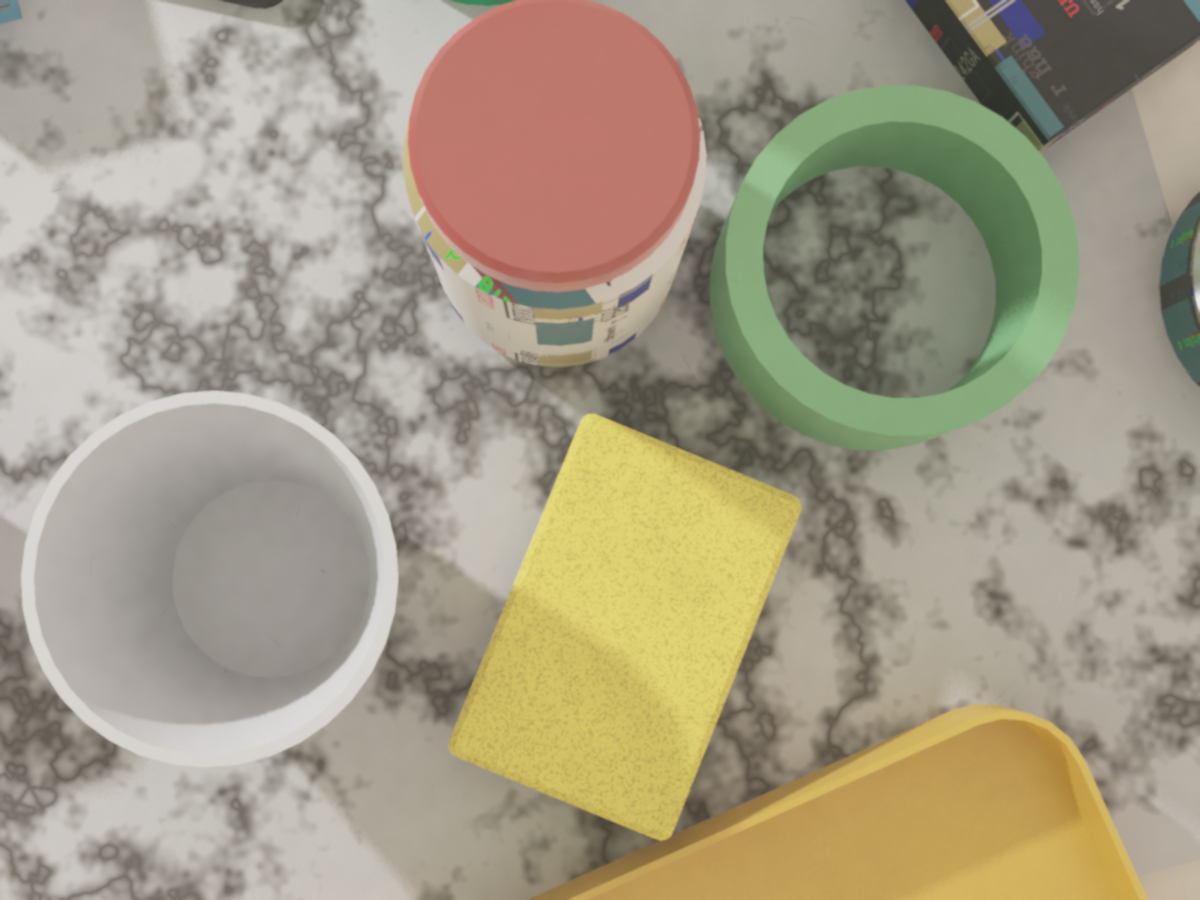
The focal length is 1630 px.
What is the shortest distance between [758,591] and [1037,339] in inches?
4.00

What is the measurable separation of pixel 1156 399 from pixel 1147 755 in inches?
4.15

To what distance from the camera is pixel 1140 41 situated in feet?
1.542

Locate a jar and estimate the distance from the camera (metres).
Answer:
(554, 177), 0.361 metres

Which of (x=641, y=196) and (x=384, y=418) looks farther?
(x=384, y=418)

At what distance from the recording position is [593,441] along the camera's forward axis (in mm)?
448

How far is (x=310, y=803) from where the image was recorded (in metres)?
0.473

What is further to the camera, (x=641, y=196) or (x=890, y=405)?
(x=890, y=405)

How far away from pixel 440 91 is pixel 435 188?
2.2 cm

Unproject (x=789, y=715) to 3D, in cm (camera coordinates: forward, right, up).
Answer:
(47.8, 5.6, -7.8)

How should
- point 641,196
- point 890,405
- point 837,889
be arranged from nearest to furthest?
point 641,196 < point 890,405 < point 837,889

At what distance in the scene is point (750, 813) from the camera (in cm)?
45.6

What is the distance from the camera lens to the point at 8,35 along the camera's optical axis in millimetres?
490

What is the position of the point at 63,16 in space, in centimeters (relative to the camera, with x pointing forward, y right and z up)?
(49.1, -16.1, 13.0)

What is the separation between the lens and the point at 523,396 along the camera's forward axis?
0.484 m

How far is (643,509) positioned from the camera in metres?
0.447

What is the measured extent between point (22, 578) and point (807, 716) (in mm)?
223

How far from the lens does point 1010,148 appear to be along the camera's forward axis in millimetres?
445
